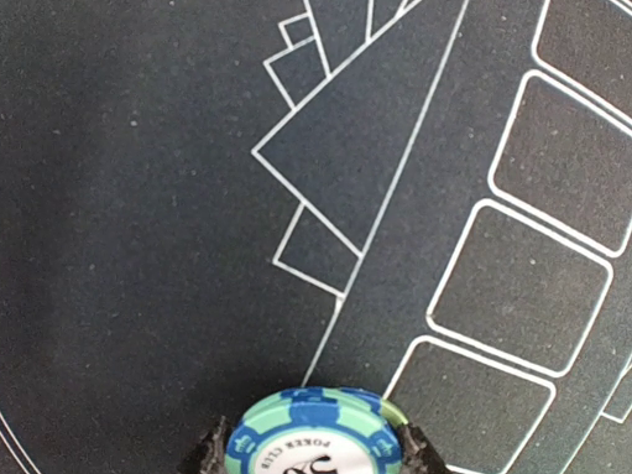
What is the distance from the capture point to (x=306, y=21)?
3.53 inches

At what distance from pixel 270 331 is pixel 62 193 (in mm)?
66

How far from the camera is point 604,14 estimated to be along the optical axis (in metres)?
0.085

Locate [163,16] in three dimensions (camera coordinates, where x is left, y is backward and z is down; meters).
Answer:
(0.038, -0.091, -0.056)

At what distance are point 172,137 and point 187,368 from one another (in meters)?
0.058

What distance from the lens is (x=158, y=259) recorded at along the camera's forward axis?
0.319ft

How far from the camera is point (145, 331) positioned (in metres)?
0.099

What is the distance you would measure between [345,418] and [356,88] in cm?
7.2

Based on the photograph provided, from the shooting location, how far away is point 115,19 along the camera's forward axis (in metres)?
0.091

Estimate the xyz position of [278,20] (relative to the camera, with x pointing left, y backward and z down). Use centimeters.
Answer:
(0.9, -9.0, -5.2)

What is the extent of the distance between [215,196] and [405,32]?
0.059 metres

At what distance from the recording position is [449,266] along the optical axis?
94mm

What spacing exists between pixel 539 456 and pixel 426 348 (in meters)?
0.054

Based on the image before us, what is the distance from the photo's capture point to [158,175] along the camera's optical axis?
0.312 feet

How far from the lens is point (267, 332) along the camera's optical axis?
9.8 cm

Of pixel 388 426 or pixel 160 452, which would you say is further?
pixel 160 452

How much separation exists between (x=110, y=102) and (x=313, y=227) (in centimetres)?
6.1

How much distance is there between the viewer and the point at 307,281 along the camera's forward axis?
96 mm

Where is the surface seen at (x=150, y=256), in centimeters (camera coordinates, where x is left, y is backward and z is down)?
(4.1, -9.7, 0.5)
